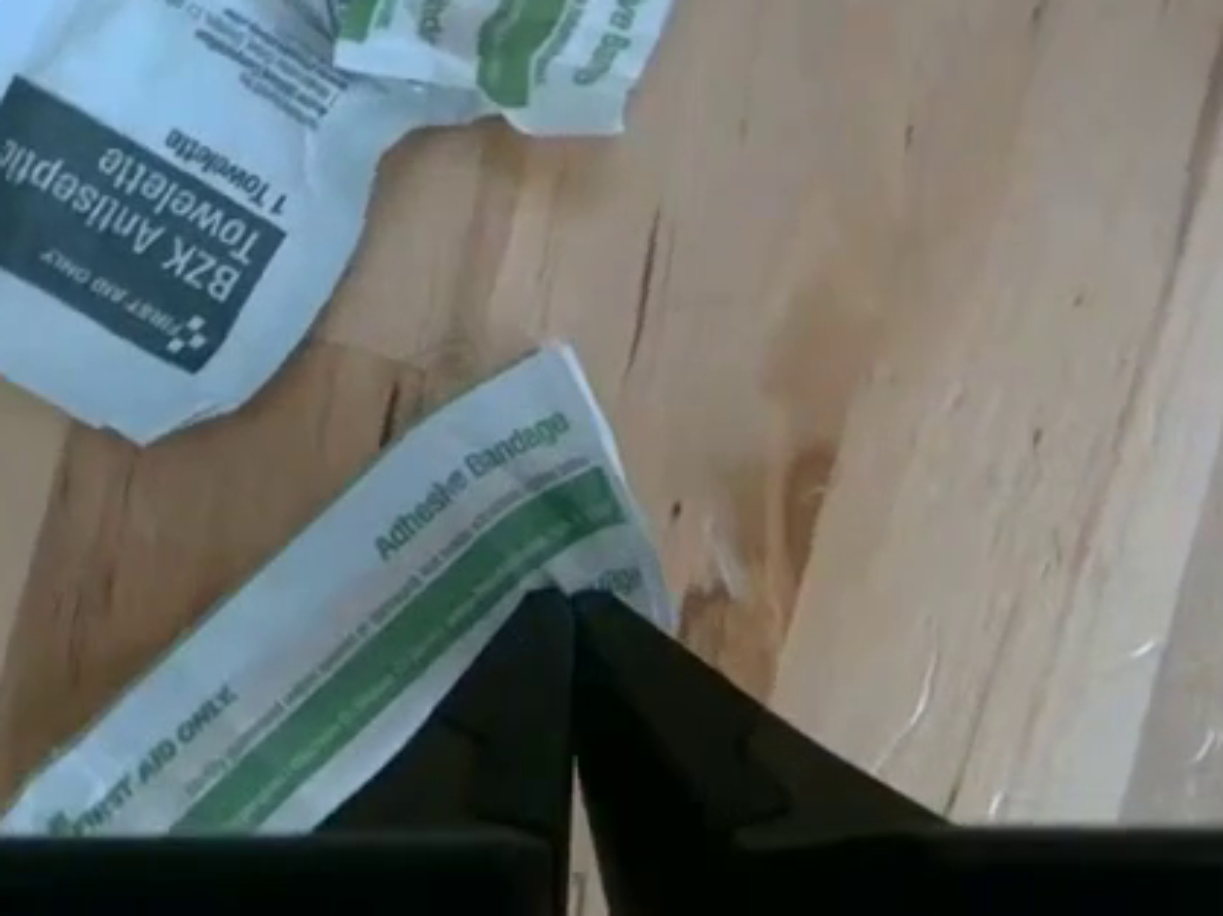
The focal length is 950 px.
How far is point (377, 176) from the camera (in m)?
0.097
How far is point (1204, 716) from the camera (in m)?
0.100
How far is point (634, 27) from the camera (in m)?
0.095
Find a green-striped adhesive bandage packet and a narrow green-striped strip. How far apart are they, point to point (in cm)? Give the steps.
Green-striped adhesive bandage packet: at (521, 21), depth ≈ 9.4 cm
Narrow green-striped strip: at (573, 509), depth ≈ 9.9 cm
Gap across the image ≈ 4.9 cm
Depth gap = 9.9 - 9.4 = 0.5 cm
Distance = sqrt(gap across the image^2 + depth gap^2) = sqrt(4.9^2 + 0.5^2) = 4.9 cm
